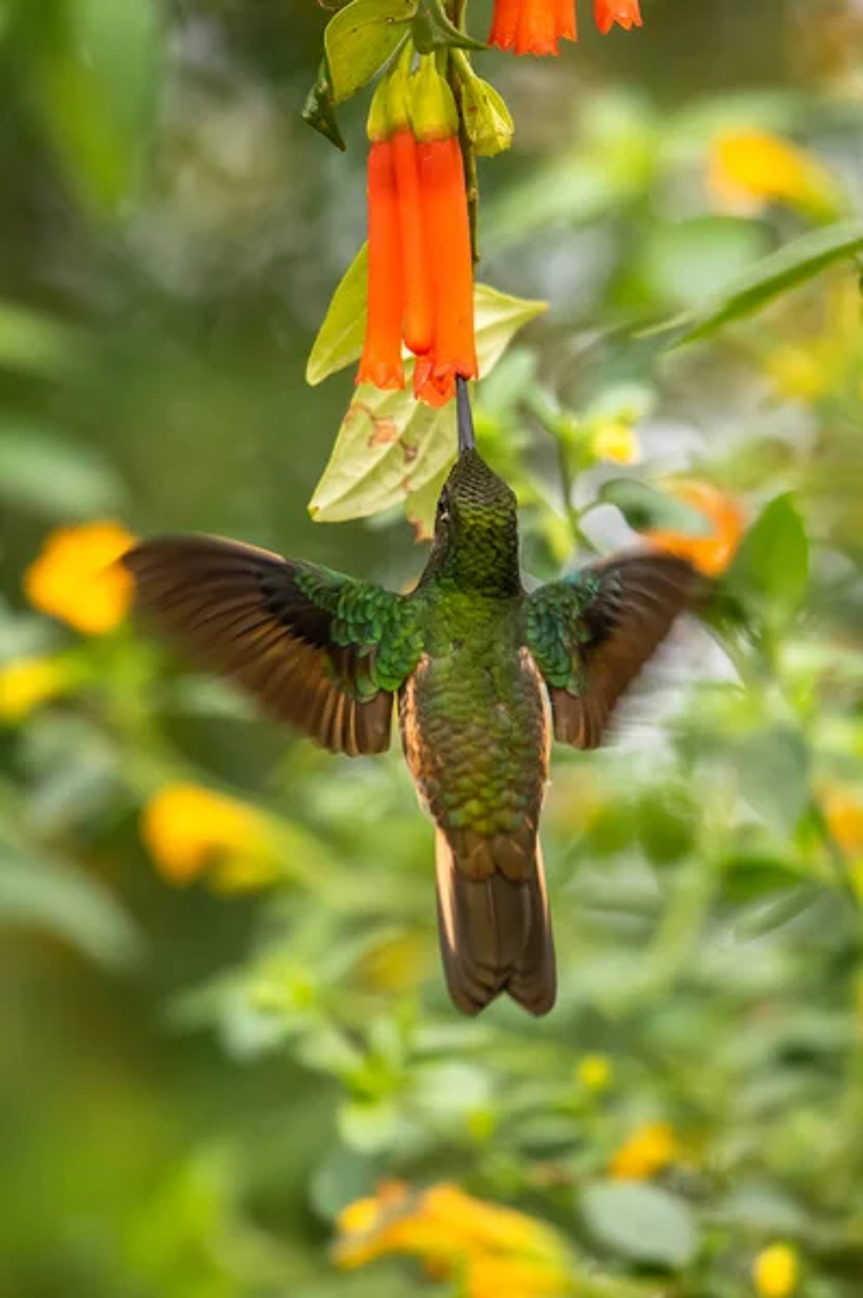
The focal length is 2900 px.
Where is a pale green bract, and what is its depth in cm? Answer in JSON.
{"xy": [401, 422], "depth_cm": 45.9}
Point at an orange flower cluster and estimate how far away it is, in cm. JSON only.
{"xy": [418, 239], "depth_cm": 42.5}
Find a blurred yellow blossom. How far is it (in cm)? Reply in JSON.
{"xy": [457, 1240], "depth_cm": 61.6}
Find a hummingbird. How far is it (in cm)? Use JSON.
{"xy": [437, 686], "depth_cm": 51.4}
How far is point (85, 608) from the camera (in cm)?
81.1
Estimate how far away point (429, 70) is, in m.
0.431
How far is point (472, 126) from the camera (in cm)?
43.9
